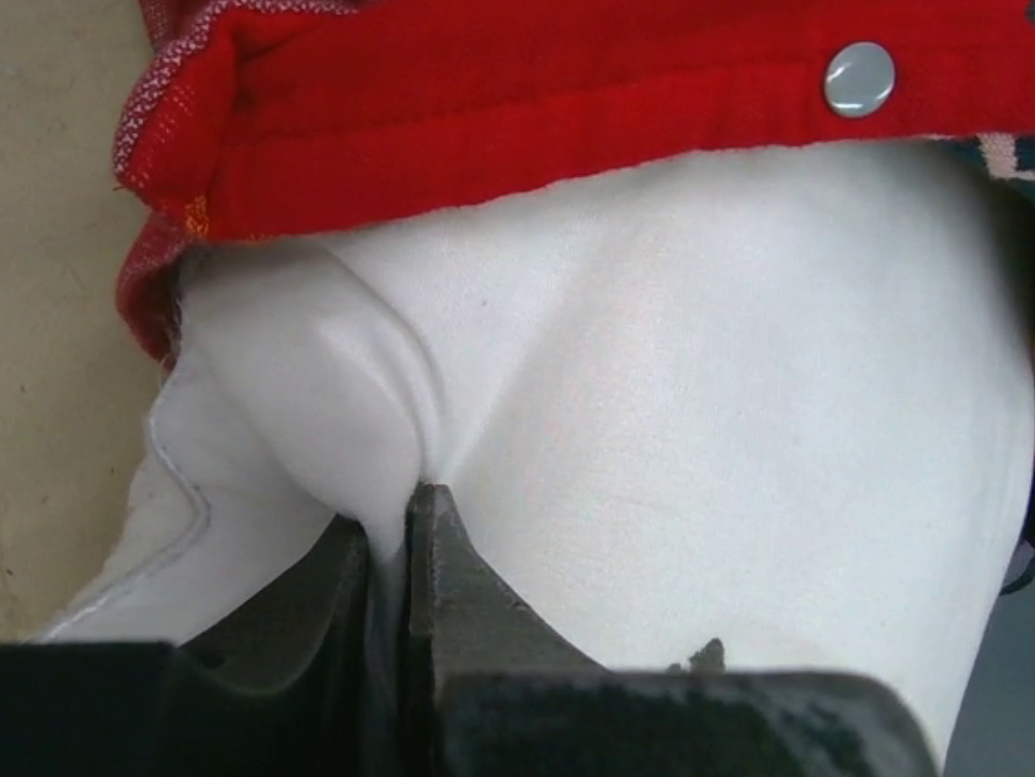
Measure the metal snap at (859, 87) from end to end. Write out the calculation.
True span ≈ 1.3 cm
Edges: (859, 42), (859, 116)
Apparent span = 116 - 42 = 74 px
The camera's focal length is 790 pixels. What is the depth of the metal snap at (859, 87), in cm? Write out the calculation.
Depth = focal length * true span / apparent span = 790 * 1.3 / 74 = 13.9 cm
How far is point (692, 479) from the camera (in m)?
0.16
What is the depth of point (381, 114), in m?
0.13
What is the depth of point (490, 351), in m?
0.15
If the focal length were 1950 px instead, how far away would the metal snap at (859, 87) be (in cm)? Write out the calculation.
Depth = focal length * true span / apparent span = 1950 * 1.3 / 74 = 34.3 cm
